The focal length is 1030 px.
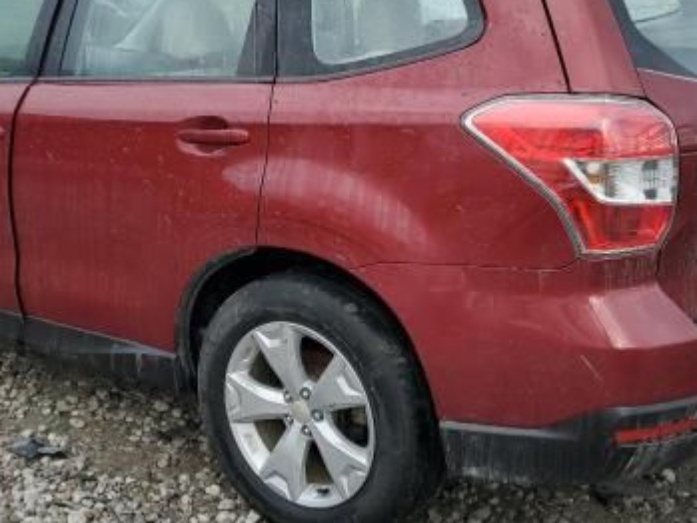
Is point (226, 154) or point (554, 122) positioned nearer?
point (554, 122)

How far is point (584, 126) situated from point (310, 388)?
97cm

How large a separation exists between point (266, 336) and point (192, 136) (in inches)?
22.5

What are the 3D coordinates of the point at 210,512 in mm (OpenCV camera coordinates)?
(-402, 729, 2976)

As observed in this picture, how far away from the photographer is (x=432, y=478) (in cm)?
261

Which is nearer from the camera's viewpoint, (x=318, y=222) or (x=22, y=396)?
(x=318, y=222)

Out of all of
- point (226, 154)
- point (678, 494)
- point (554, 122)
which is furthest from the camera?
point (678, 494)

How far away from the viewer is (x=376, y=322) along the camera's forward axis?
253 cm

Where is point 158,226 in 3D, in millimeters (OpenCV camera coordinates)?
(-535, -99, 2860)

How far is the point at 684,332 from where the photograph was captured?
91.2 inches

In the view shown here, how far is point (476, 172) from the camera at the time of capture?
2.29 meters

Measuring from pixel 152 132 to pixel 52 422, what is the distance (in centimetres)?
125

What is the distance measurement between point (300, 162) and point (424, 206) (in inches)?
14.3

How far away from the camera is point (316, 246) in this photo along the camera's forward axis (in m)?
2.53

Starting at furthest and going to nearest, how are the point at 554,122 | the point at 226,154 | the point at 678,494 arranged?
the point at 678,494 > the point at 226,154 > the point at 554,122

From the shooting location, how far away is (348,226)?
2.47m

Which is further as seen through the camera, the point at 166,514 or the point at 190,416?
the point at 190,416

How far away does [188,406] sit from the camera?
12.0 ft

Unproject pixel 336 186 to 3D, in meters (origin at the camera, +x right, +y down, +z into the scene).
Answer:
(-0.03, -0.18, 2.48)

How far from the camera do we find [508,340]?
2319 millimetres

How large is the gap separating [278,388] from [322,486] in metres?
0.29

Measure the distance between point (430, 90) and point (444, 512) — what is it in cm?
129

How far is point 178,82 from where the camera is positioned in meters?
2.82
